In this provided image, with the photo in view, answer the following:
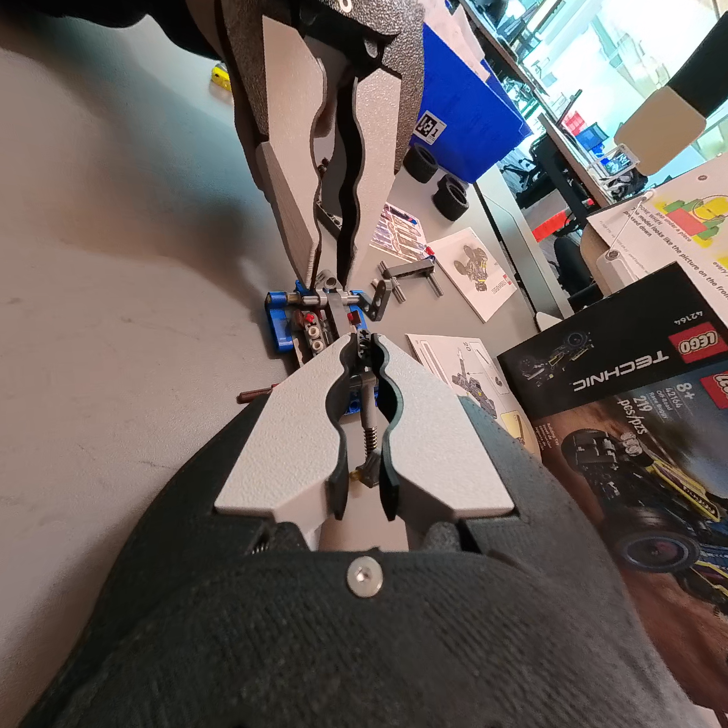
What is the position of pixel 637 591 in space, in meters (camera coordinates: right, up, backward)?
(0.190, -0.158, -0.212)

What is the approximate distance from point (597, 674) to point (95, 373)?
0.16m

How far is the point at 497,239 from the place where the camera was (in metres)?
0.48

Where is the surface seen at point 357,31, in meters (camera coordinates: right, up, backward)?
(-0.003, 0.144, -0.132)

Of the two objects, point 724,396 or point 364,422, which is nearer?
point 364,422

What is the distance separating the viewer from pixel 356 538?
149 millimetres

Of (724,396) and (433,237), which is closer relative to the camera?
(724,396)

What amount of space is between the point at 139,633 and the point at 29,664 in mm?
83

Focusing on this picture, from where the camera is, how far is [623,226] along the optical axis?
0.33 metres

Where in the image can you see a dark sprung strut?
[370, 410]

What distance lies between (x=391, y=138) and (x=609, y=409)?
0.763 ft

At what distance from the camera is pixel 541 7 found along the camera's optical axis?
3397 millimetres

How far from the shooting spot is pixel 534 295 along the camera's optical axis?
0.45 meters

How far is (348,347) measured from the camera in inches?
4.71

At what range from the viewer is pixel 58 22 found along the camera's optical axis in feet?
0.60

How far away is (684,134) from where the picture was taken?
51.59 inches

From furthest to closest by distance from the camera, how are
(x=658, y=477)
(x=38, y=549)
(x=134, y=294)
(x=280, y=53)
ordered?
1. (x=658, y=477)
2. (x=134, y=294)
3. (x=280, y=53)
4. (x=38, y=549)

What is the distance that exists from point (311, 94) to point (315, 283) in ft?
0.26
